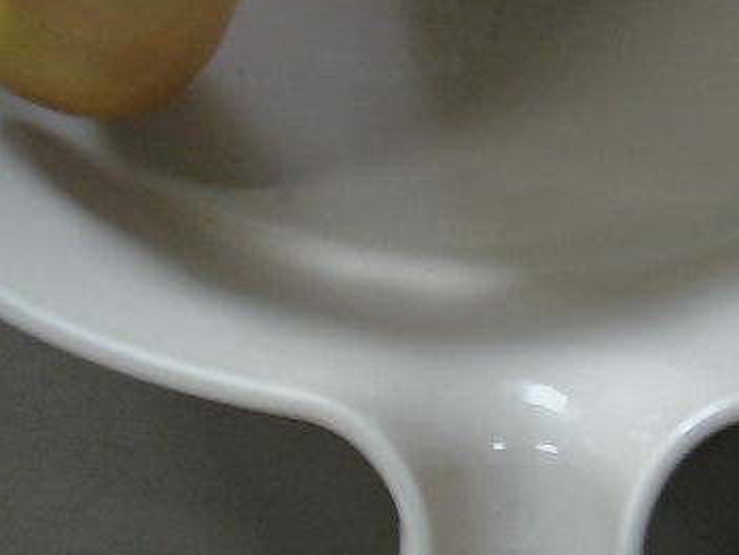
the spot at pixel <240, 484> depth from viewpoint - 188 millimeters.
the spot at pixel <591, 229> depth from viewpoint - 170 millimeters.
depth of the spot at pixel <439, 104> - 175 millimeters.
